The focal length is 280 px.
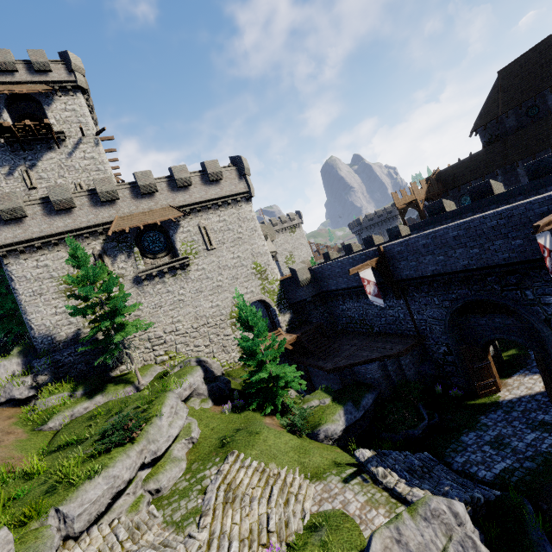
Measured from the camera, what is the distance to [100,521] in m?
10.1

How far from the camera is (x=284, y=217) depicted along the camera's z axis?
6519cm

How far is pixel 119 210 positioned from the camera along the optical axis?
22141mm

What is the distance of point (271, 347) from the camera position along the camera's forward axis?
17484 mm

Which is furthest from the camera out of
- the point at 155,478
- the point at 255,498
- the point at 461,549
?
the point at 155,478

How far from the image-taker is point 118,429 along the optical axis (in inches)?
480

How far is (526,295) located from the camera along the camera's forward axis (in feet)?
44.9

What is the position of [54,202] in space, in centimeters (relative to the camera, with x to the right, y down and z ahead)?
(-1606, -535, 2003)

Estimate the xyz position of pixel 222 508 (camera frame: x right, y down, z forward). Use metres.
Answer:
(-1.98, 8.70, 10.33)

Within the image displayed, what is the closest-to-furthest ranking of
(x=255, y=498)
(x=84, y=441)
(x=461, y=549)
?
(x=461, y=549), (x=255, y=498), (x=84, y=441)

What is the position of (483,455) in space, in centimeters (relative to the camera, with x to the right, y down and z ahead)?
(969, 840, 1289)

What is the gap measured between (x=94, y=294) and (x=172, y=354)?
7.55m

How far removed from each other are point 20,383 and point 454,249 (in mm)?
27602

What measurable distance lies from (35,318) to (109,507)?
14875mm

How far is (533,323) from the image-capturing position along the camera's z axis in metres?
13.6

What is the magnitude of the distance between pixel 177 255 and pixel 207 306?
5.22 meters

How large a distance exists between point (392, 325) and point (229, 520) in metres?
16.9

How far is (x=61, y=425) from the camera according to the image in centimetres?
1558

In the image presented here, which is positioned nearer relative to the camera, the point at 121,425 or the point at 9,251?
the point at 121,425

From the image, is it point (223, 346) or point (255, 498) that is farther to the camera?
point (223, 346)

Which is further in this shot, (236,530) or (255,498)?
(255,498)

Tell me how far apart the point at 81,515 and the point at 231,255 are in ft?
64.2

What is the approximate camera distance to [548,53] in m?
29.9
